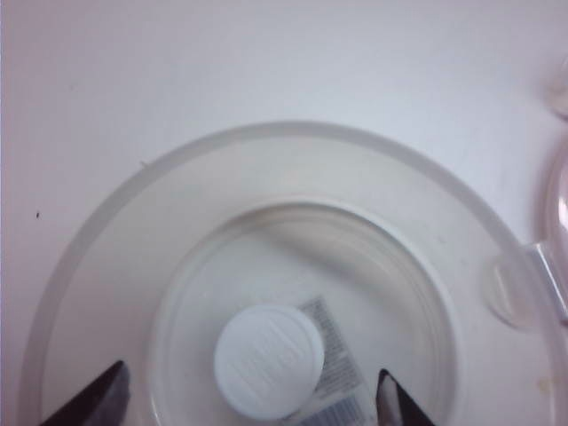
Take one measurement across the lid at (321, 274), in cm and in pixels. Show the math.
Actual size ≈ 23.0 cm
Edge pixels: (54, 274), (535, 274)
Size in pixels = 535 - 54 = 481 px
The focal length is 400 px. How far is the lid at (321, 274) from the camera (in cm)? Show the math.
Distance = focal length * actual size / size in pixels = 400 * 23.0 / 481 = 19.1 cm
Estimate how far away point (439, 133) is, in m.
0.202
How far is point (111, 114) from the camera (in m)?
0.225
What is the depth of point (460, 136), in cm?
20.0
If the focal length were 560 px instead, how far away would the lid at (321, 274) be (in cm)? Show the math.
Distance = focal length * actual size / size in pixels = 560 * 23.0 / 481 = 26.8 cm
